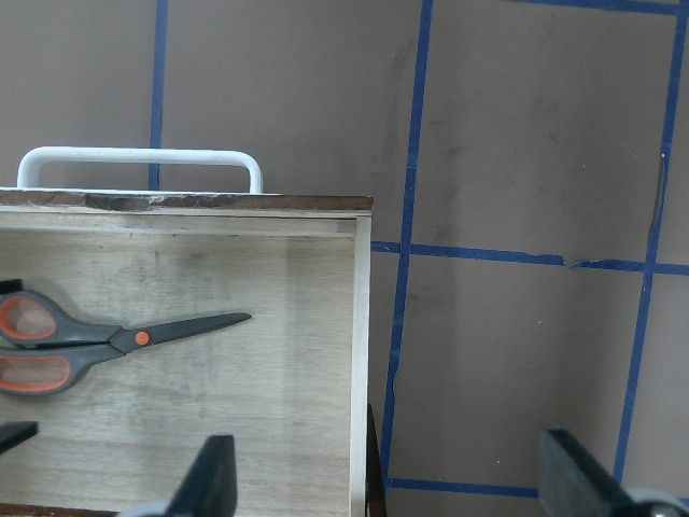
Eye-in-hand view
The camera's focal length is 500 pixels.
<question>How far ahead of the fingertips is the scissors near [58, 345], measured along the gripper's pointing direction in metres? Number only.</question>
<answer>0.200</answer>
<question>how far to strafe and how far to raise or lower to aim at the handle near [37, 156]
I need it in metres.</question>
<answer>left by 0.224, up by 0.111</answer>
<question>How much farther forward along the gripper's axis is the handle near [37, 156] than the fingertips in metres? Number only.</question>
<answer>0.190</answer>
<question>Say whether the arm needs to shift left or right to align with the scissors near [58, 345].</question>
<answer>left</answer>
